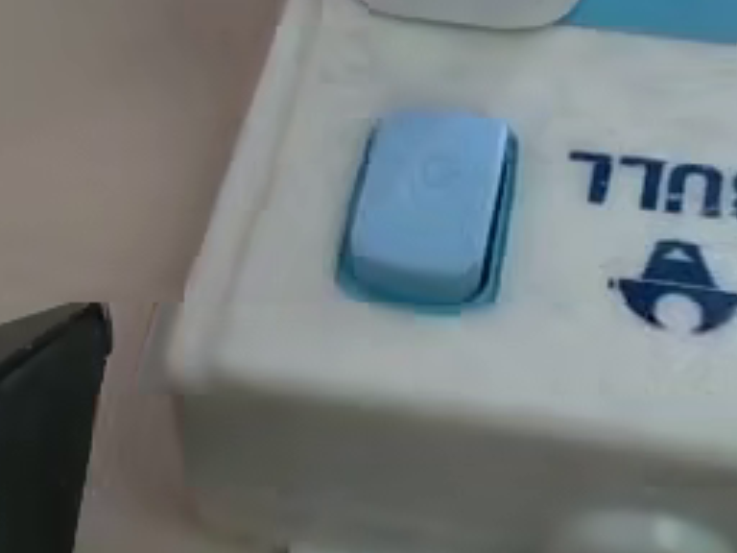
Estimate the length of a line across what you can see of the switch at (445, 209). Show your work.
Physical size ≈ 1.2 cm
Edge pixels: (358, 195), (503, 219)
Size in the image = √((503 − 358)² + (219 − 195)²) = 147 px
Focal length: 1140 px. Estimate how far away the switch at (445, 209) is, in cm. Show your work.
Distance = focal length × physical size / size in the image = 1140 × 1.2 / 147 = 9.3 cm
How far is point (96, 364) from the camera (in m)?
0.101
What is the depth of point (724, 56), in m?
0.105
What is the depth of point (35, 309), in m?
0.120
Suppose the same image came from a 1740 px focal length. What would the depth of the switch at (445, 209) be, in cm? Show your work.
Distance = focal length × physical size / size in the image = 1740 × 1.2 / 147 = 14.2 cm
